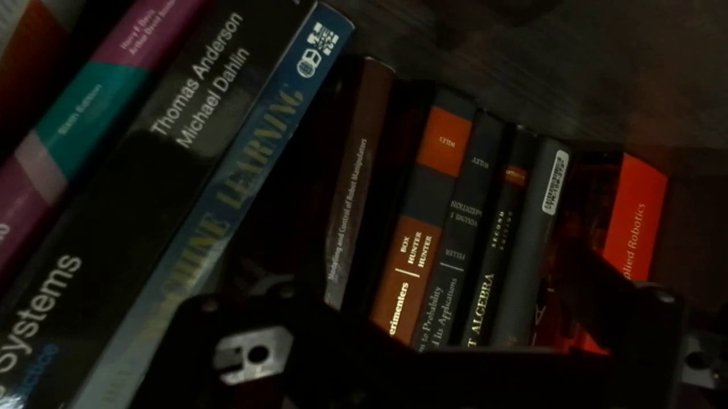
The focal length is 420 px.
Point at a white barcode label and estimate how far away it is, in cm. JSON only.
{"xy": [549, 205], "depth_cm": 28.1}
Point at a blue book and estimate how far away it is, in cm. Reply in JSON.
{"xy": [198, 245], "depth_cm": 18.0}
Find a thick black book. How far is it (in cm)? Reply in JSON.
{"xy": [89, 271], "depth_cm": 15.5}
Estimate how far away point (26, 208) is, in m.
0.151
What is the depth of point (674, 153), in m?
0.260
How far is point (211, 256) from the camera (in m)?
0.183
